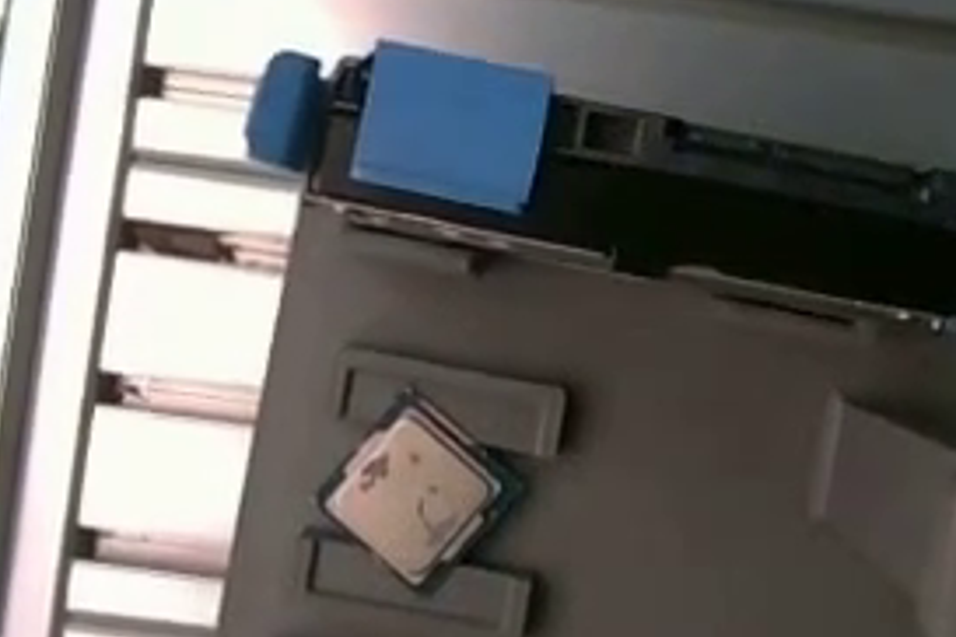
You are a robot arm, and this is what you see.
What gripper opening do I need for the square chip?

3.7 cm.

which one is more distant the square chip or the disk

The square chip.

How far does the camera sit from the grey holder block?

21.6 cm.

